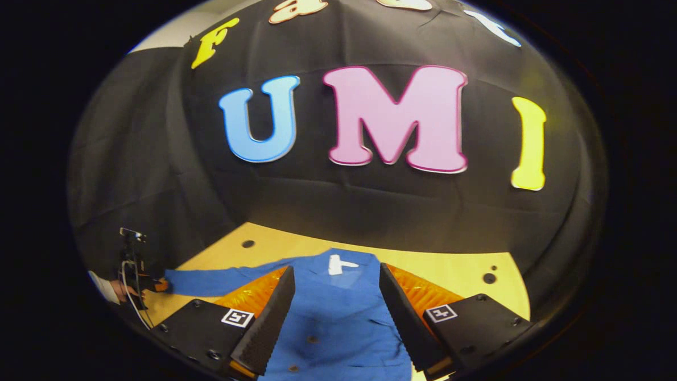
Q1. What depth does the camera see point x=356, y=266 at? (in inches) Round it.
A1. Point x=356, y=266 sits about 21 in away.

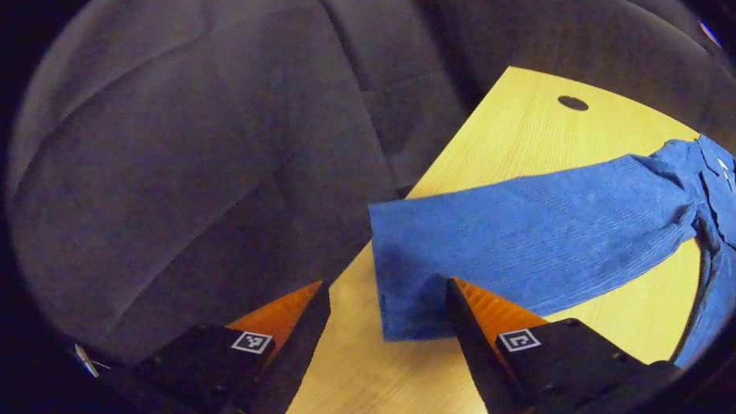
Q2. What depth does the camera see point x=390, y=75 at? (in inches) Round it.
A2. Point x=390, y=75 sits about 22 in away.

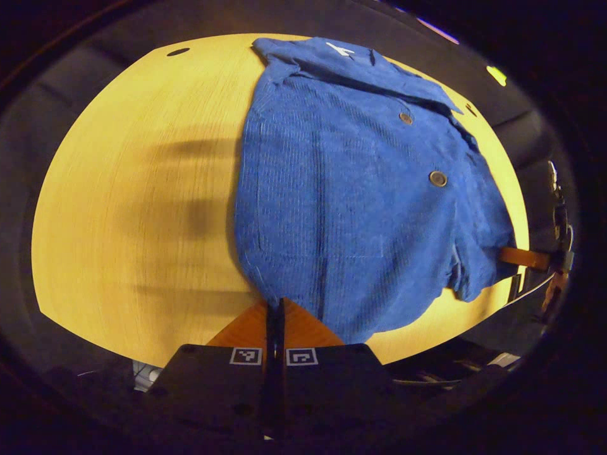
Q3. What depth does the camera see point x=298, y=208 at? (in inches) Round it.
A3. Point x=298, y=208 sits about 7 in away.

